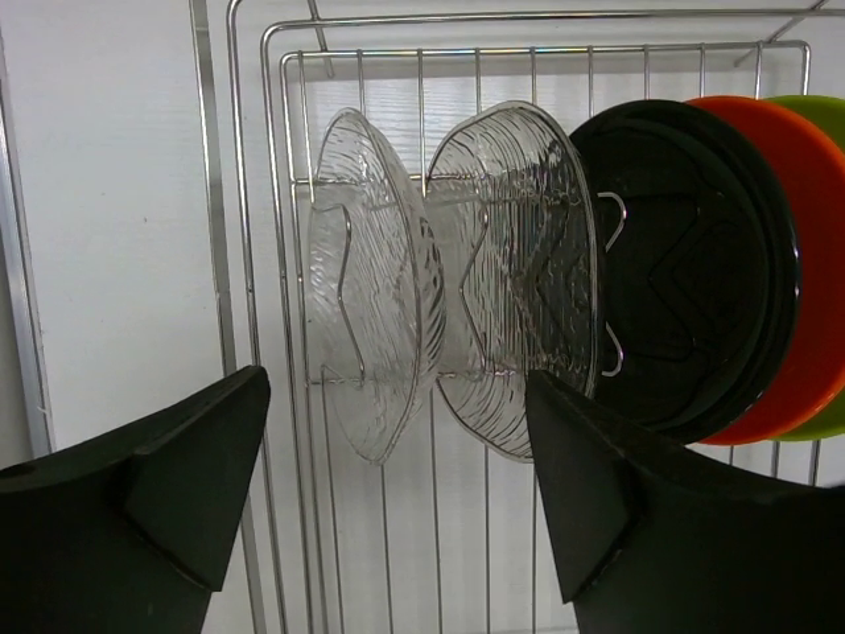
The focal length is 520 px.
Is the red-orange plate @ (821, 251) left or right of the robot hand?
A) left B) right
B
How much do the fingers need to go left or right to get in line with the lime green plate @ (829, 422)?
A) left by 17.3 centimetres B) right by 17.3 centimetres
B
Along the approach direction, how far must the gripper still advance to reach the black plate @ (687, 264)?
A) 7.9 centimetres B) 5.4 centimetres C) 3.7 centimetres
A
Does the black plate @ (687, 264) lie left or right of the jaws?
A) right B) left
A
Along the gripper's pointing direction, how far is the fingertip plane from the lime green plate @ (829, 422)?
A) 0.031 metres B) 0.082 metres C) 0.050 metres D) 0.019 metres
D
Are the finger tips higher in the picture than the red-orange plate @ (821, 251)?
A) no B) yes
A
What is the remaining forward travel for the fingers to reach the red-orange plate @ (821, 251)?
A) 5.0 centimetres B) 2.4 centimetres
A
